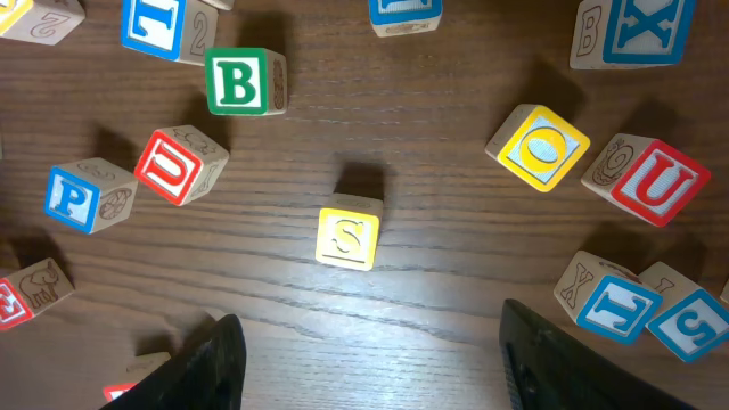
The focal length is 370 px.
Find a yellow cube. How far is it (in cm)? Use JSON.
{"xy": [538, 146], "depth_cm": 16.2}
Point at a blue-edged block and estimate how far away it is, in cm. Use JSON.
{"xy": [74, 194], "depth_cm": 19.8}
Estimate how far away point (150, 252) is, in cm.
23.8
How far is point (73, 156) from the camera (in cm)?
22.7
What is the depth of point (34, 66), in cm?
21.4
